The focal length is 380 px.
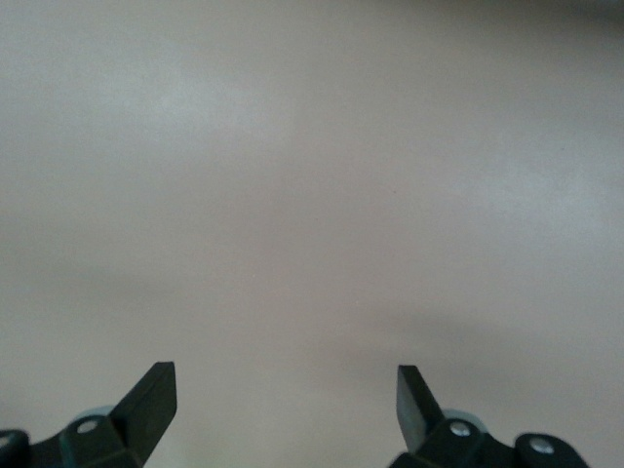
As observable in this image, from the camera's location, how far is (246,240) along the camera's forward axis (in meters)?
0.557

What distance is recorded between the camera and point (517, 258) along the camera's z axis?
21.61 inches

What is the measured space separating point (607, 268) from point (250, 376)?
1.825ft

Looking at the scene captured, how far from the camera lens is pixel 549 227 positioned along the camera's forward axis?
1.780 feet

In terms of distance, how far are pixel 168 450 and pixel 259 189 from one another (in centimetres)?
44.3

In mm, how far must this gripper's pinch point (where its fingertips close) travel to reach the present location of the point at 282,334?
420

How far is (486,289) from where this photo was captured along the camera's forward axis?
555mm

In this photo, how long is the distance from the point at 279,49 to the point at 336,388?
0.506 meters

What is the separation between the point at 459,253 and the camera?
0.550 metres

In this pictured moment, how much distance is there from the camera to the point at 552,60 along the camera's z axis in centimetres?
51.7

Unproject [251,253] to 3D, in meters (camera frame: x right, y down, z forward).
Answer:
(-0.094, 0.027, 0.560)

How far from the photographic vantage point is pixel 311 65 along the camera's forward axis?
0.527 metres

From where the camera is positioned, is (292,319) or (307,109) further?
(292,319)

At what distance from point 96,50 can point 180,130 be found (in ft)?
0.537

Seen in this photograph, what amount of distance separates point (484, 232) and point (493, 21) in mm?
291

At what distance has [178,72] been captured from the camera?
0.533 m

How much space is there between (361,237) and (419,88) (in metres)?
0.225

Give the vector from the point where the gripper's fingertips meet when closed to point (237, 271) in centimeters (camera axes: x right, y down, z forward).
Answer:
(-10.4, -0.6, 39.9)

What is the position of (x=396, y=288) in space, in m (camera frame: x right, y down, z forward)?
(0.121, 0.078, 0.559)

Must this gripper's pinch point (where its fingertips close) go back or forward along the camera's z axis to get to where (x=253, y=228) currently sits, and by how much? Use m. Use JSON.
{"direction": "forward", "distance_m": 0.391}

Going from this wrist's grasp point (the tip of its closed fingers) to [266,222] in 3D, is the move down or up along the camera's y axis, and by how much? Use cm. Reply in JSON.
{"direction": "up", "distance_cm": 7.8}

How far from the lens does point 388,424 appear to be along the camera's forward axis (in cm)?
58.3

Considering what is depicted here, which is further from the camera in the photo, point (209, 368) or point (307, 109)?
point (209, 368)

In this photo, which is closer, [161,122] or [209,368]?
[161,122]

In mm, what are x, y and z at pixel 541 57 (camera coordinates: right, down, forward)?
(314, -247, 517)
